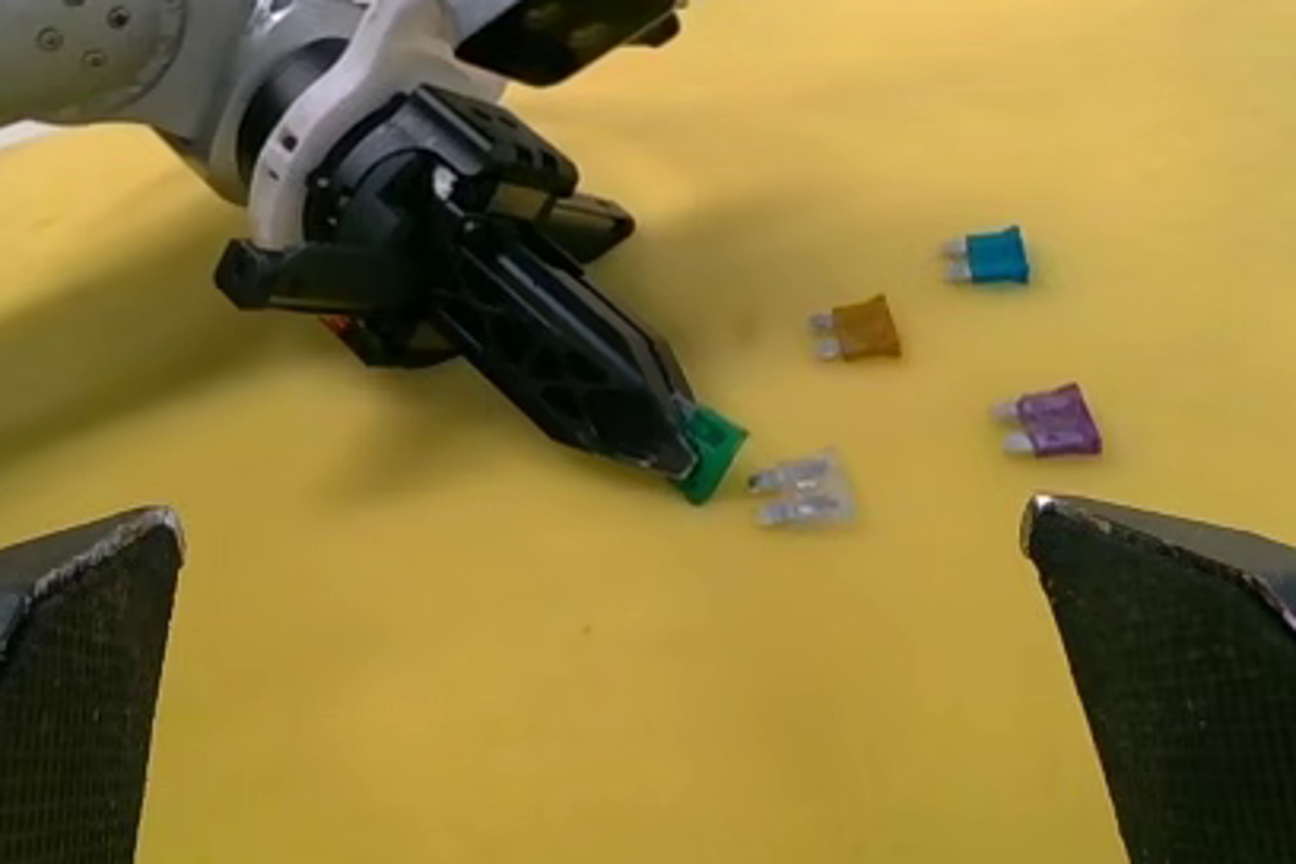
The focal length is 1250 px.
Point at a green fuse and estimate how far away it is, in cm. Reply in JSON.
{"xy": [719, 439], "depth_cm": 26.6}
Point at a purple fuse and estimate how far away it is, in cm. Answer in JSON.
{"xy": [1049, 424], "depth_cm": 26.4}
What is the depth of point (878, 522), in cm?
25.4
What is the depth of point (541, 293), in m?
0.277
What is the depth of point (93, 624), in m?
0.082
